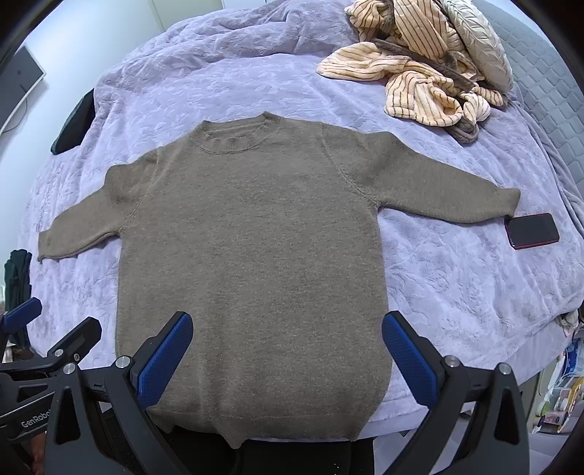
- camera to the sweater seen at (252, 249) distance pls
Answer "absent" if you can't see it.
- about 30.7 centimetres
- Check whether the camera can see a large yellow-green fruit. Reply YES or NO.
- NO
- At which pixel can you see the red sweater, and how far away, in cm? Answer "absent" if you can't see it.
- absent
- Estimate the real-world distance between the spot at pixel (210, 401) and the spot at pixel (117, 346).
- about 17.2 centimetres
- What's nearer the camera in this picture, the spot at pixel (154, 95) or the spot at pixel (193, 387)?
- the spot at pixel (193, 387)
